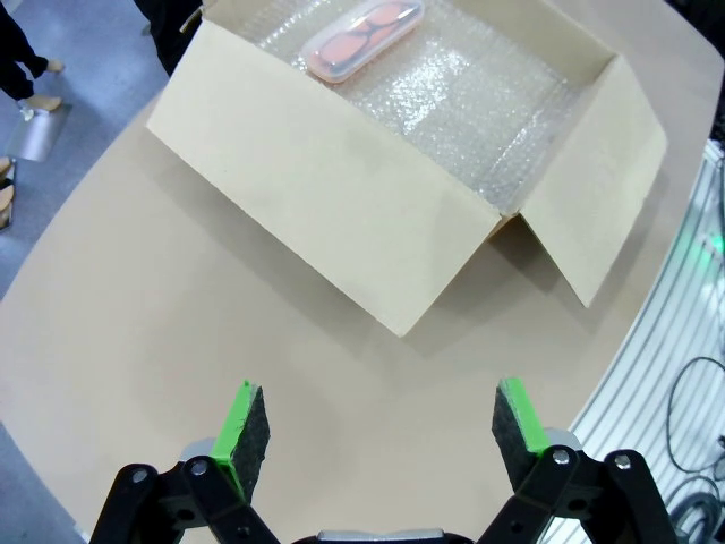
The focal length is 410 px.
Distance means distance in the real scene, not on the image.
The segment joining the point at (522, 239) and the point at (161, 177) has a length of 39 cm.
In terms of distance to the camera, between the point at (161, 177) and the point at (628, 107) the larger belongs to the point at (161, 177).
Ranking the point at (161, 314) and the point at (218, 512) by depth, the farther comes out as the point at (161, 314).
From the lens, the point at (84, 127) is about 128 cm away.
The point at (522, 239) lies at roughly 40 cm from the camera.
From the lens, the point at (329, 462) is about 36 cm away.
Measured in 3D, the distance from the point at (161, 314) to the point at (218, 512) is 35 cm.
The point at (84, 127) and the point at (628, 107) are 172 cm apart.
